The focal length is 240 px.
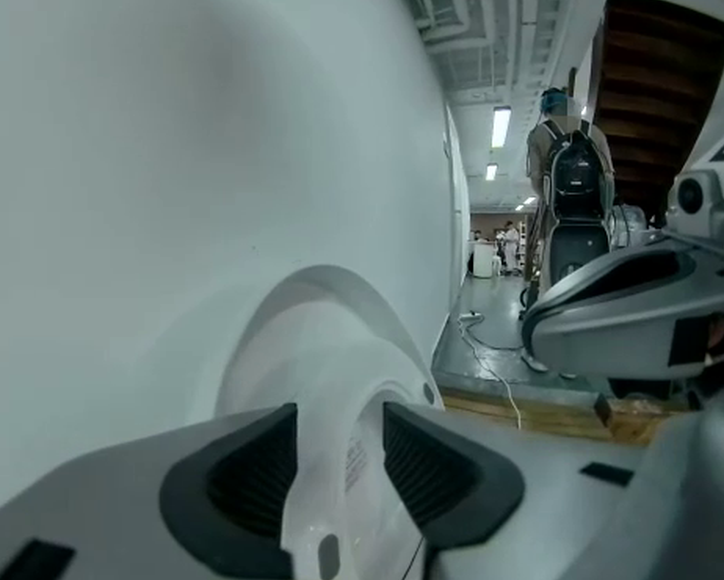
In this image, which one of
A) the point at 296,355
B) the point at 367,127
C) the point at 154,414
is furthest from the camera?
the point at 367,127

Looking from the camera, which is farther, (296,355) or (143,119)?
(296,355)

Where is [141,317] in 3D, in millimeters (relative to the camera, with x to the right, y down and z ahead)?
(-160, 21, 130)

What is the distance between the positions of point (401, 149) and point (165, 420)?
32.99 inches

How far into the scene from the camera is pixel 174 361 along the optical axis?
0.150 metres

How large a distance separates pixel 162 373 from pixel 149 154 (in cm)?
17.3

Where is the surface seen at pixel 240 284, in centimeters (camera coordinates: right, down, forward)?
(-11.9, -0.5, 21.4)

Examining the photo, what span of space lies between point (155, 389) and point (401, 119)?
0.918 meters

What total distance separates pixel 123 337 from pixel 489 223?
278.83 inches

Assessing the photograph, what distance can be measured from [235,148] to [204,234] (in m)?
0.098

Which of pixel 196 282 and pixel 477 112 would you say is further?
pixel 477 112

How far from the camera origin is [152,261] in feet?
0.449

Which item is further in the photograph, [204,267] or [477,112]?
[477,112]

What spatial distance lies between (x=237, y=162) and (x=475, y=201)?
6.929m

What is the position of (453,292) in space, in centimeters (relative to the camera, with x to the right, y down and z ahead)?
(96.5, 2.6, 243.7)

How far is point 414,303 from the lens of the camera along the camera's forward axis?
889mm

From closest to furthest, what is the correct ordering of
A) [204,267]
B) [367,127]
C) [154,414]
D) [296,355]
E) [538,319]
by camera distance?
[538,319]
[154,414]
[204,267]
[296,355]
[367,127]

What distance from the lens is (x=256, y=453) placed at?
7.3 centimetres

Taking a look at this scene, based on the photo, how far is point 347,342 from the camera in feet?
0.979

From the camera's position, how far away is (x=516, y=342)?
64.99 inches

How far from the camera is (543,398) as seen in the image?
108.2cm

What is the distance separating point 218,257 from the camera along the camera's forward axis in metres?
0.191

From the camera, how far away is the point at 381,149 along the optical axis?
542mm
